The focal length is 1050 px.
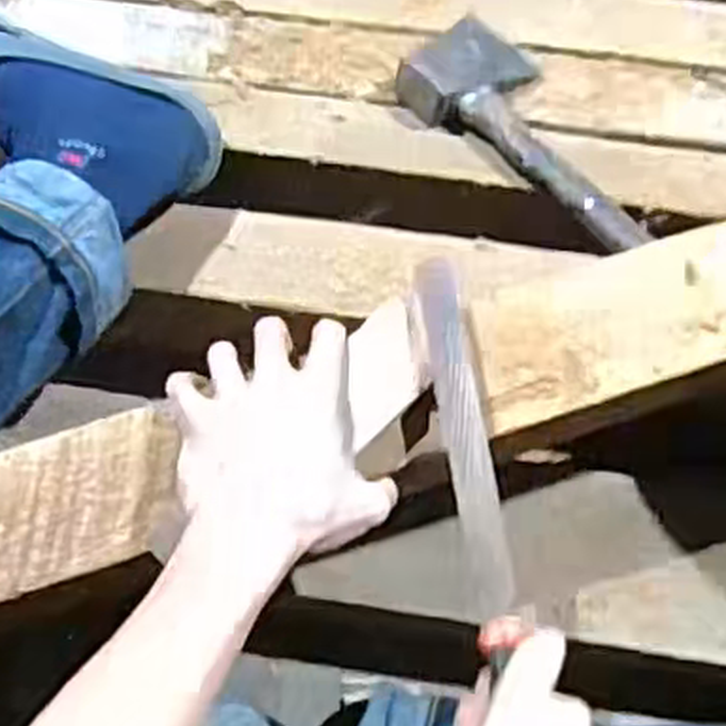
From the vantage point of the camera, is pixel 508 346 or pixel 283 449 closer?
pixel 283 449

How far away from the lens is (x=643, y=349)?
0.61 m

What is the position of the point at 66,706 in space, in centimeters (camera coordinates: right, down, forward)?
(-10.9, 12.6, 38.4)

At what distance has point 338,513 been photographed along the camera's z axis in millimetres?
517

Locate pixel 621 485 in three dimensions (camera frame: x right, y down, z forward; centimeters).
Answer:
(17.1, 8.1, 70.4)

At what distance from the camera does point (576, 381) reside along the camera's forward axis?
1.978 ft

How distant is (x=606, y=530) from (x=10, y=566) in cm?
37.6

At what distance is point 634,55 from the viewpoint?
86.1 centimetres

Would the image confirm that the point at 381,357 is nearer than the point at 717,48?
Yes

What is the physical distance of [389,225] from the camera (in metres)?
0.79

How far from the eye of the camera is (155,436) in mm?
569

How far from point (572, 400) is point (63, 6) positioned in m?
0.52

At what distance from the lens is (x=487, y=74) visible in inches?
31.95

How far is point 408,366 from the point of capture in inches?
22.74

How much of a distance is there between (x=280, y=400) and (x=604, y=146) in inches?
16.15

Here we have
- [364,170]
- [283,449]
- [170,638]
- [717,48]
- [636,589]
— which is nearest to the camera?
[170,638]

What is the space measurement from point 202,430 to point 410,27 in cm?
45.1

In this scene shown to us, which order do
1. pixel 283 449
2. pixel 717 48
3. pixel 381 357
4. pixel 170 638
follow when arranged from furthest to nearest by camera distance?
1. pixel 717 48
2. pixel 381 357
3. pixel 283 449
4. pixel 170 638

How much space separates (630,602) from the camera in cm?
68.5

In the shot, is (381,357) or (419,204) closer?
(381,357)

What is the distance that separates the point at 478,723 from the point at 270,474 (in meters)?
0.15

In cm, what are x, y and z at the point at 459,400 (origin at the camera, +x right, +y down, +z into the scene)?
(5.1, 2.0, 56.3)

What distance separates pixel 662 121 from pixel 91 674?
2.101ft
